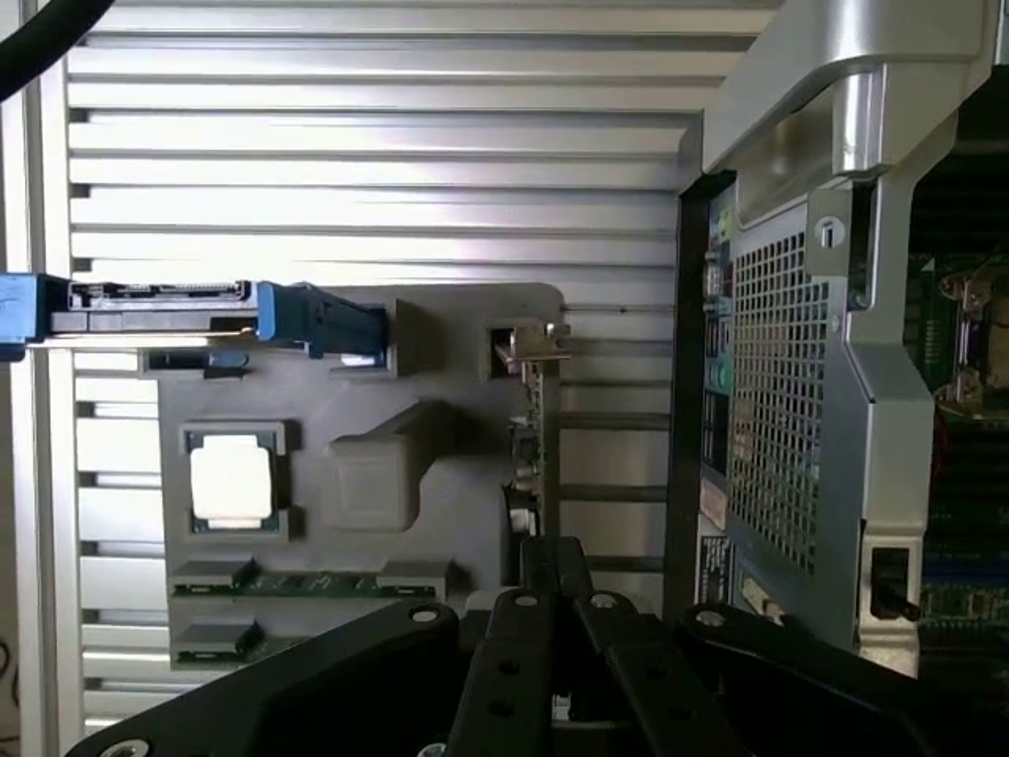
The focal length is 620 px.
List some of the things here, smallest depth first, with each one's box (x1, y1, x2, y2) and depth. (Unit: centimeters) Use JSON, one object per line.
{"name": "green circuit board", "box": [905, 259, 957, 391], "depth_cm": 30.6}
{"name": "green circuit board", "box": [921, 580, 1009, 631], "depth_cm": 31.6}
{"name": "green circuit board", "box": [173, 571, 435, 599], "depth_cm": 32.4}
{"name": "green circuit board", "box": [172, 637, 309, 672], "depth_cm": 33.8}

